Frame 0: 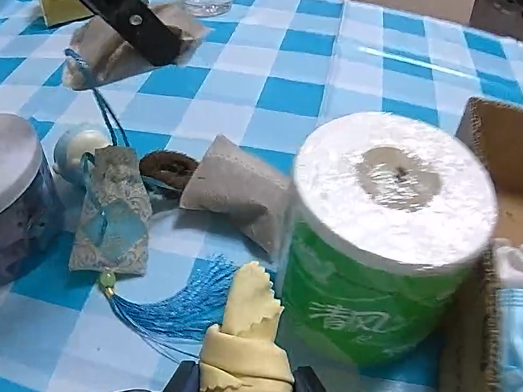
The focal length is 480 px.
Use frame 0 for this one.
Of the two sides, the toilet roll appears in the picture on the right.
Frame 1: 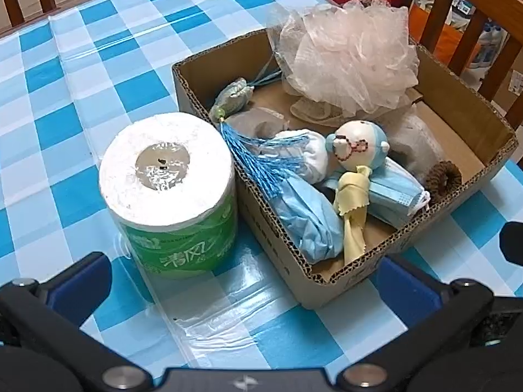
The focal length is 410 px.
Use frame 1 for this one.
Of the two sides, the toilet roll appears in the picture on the left.
